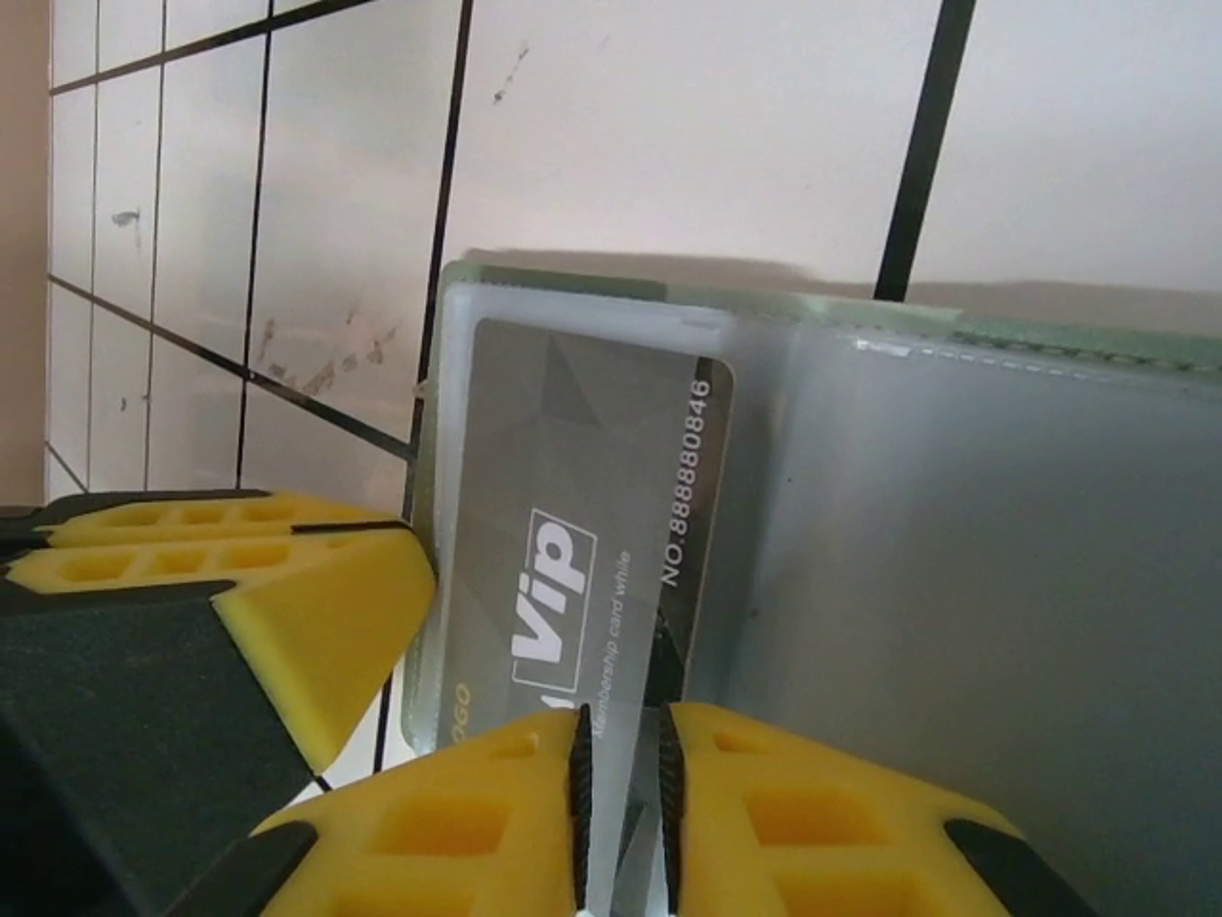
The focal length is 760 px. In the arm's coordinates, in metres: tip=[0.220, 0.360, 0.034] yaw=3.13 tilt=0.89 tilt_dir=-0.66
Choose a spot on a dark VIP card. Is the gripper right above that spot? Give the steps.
Dark VIP card: at (596, 438)
Spot straight below the gripper: (735, 705)
Error right in the picture ≈ -0.012 m
Error up in the picture ≈ 0.039 m
Picture right, in the arm's axes = (cos(yaw), sin(yaw)) = (cos(3.13), sin(3.13)) = (-1.000, 0.012)
Picture up, in the arm's axes = (-sin(yaw), cos(yaw)) = (-0.012, -1.000)
Move = error right × picture right + error up × picture up = -0.012 × (-1.000, 0.012) + 0.039 × (-0.012, -1.000) = (0.012, -0.039) m
Target = tip + move = (0.220, 0.360) + (0.012, -0.039) = (0.232, 0.321) m
Length of the move = √(0.012² + (-0.039)²) = 0.041 m
Lined up (within 0.02 m)? 0.041 ≥ 0.02, so no
